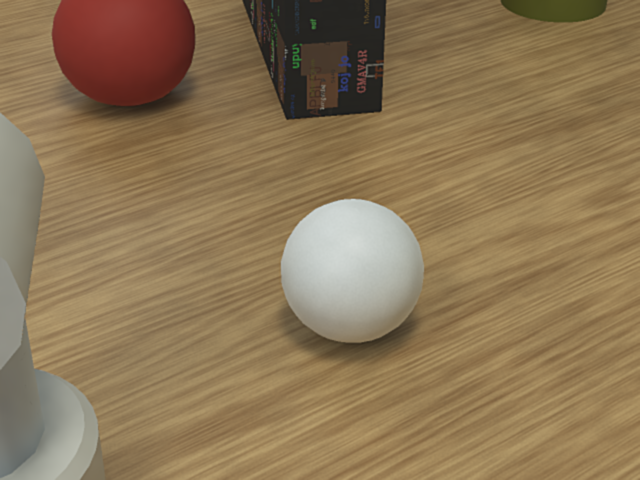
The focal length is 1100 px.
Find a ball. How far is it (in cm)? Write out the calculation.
Location: (352, 271)
Endpoints: (352, 199), (352, 342)
Size in the image = 342 - 199 = 143 px
Actual size ~ 5.5 cm
Distance from the camera = focal length * actual size / size in the image = 1100 * 5.5 / 143 = 42.3 cm
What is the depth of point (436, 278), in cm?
48.1
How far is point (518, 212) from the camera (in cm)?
52.8
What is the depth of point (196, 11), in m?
0.741
